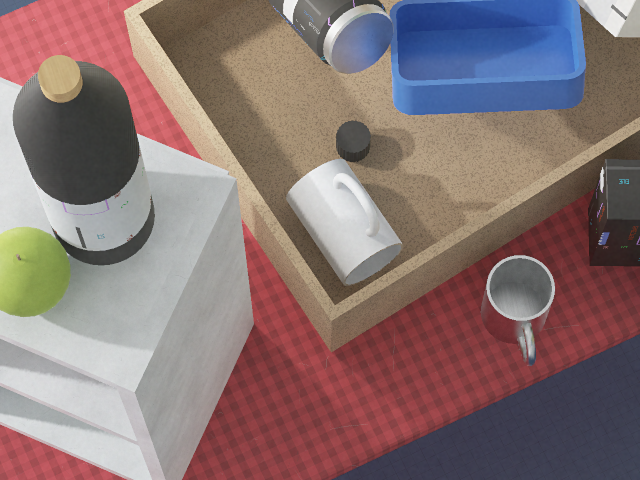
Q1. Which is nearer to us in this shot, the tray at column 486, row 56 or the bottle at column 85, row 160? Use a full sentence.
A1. Looking at the tray at column 486, row 56 and the bottle at column 85, row 160, what sits nearer the lens is the bottle.

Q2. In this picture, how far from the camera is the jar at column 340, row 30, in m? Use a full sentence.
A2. The jar at column 340, row 30 is at a depth of 2.15 m.

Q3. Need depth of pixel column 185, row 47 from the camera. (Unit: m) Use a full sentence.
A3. From the viewpoint of this photo, pixel column 185, row 47 is 2.34 m away.

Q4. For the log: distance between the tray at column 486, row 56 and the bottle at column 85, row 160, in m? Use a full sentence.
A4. From the tray at column 486, row 56 to the bottle at column 85, row 160 it is 0.76 m.

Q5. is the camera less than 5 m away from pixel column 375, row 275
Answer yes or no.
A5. yes

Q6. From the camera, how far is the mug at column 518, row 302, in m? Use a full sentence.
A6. Along the camera's viewing axis, the mug at column 518, row 302 is 2.25 m out.

